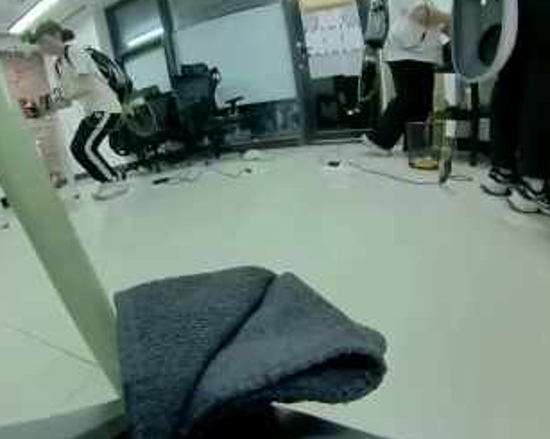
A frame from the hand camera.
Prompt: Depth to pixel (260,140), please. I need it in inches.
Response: 137.3 inches

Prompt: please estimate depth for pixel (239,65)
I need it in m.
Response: 3.269 meters

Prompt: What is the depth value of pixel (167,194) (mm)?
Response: 1450 millimeters

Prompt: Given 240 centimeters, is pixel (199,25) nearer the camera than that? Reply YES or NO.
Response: NO

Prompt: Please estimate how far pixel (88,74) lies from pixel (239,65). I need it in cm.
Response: 223.2 centimeters

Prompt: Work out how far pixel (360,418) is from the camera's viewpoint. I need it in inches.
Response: 10.1 inches

